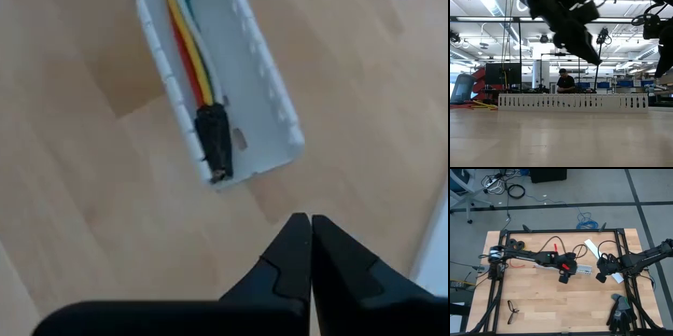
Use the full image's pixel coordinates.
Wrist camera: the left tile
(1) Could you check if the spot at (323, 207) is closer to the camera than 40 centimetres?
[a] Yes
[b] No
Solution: a
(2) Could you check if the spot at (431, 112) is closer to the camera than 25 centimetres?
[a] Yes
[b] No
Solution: a
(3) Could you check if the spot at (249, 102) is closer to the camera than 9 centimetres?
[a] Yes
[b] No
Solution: b
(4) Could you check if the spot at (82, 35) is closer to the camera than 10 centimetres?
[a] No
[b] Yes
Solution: a
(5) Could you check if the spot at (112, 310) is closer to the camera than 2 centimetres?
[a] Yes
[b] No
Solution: b
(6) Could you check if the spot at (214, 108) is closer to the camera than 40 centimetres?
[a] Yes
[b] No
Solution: a
